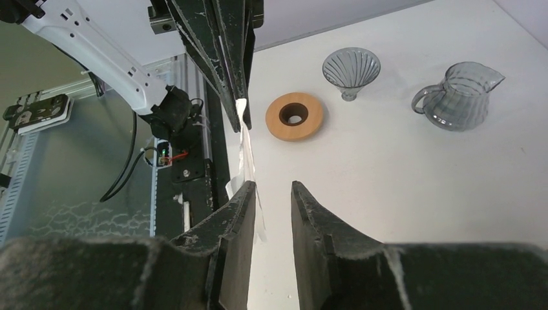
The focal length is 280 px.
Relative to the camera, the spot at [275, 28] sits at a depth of 77.0 centimetres.
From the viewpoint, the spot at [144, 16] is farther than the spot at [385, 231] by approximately 22.0 centimetres.
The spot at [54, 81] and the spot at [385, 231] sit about 99.8 centimetres from each other.
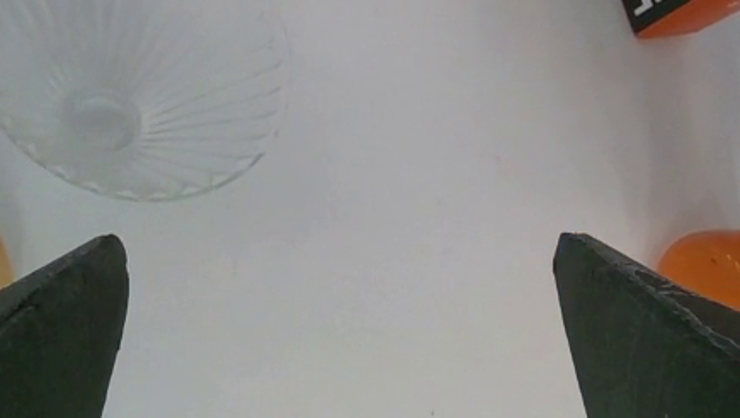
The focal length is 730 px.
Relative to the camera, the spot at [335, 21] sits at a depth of 34.4 centimetres.
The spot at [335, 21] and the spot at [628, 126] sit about 18.6 centimetres from each other.
